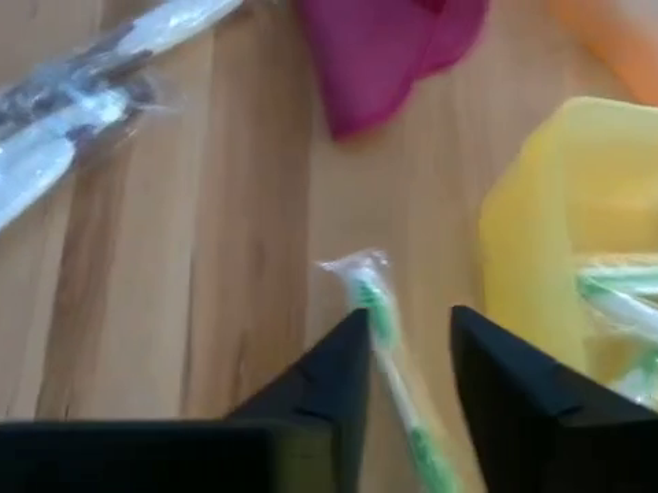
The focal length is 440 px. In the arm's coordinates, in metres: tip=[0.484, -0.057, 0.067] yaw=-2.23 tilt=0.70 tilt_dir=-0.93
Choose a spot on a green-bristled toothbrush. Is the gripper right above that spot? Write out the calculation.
Green-bristled toothbrush: pixel (370, 295)
Where the gripper would land: (361, 346)
Error right in the picture ≈ 0.000 m
Error up in the picture ≈ 0.018 m
Picture right, in the arm's axes = (cos(yaw), sin(yaw)) = (cos(-2.23), sin(-2.23)) = (-0.612, -0.790)
Picture up, in the arm's axes = (-sin(yaw), cos(yaw)) = (0.790, -0.612)
Move = error right * picture right + error up * picture up = 0.000 * (-0.612, -0.790) + 0.018 * (0.790, -0.612) = (0.014, -0.011) m
New position = tip + move = (0.484, -0.057) + (0.014, -0.011) = (0.498, -0.068) m
Length of the move = sqrt(0.014^2 + (-0.011)^2) = 0.018 m
Lined up (within 0.02 m)? 0.018 < 0.02, so yes
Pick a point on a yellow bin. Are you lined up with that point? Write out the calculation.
Yellow bin: pixel (632, 177)
Where the gripper would land: (361, 346)
Error right in the picture ≈ 0.118 m
Error up in the picture ≈ 0.075 m
Picture right, in the arm's axes = (cos(yaw), sin(yaw)) = (cos(-2.23), sin(-2.23)) = (-0.612, -0.790)
Picture up, in the arm's axes = (-sin(yaw), cos(yaw)) = (0.790, -0.612)
Move = error right * picture right + error up * picture up = 0.118 * (-0.612, -0.790) + 0.075 * (0.790, -0.612) = (-0.013, -0.139) m
New position = tip + move = (0.484, -0.057) + (-0.013, -0.139) = (0.471, -0.196) m
Length of the move = sqrt((-0.013)^2 + (-0.139)^2) = 0.140 m
Lined up (within 0.02 m)? 0.140 >= 0.02, so no
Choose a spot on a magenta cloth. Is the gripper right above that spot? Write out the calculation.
Magenta cloth: pixel (383, 41)
Where the gripper would land: (361, 346)
Error right in the picture ≈ 0.004 m
Error up in the picture ≈ 0.133 m
Picture right, in the arm's axes = (cos(yaw), sin(yaw)) = (cos(-2.23), sin(-2.23)) = (-0.612, -0.790)
Picture up, in the arm's axes = (-sin(yaw), cos(yaw)) = (0.790, -0.612)
Move = error right * picture right + error up * picture up = 0.004 * (-0.612, -0.790) + 0.133 * (0.790, -0.612) = (0.103, -0.085) m
New position = tip + move = (0.484, -0.057) + (0.103, -0.085) = (0.587, -0.142) m
Length of the move = sqrt(0.103^2 + (-0.085)^2) = 0.134 m
Lined up (within 0.02 m)? 0.134 >= 0.02, so no
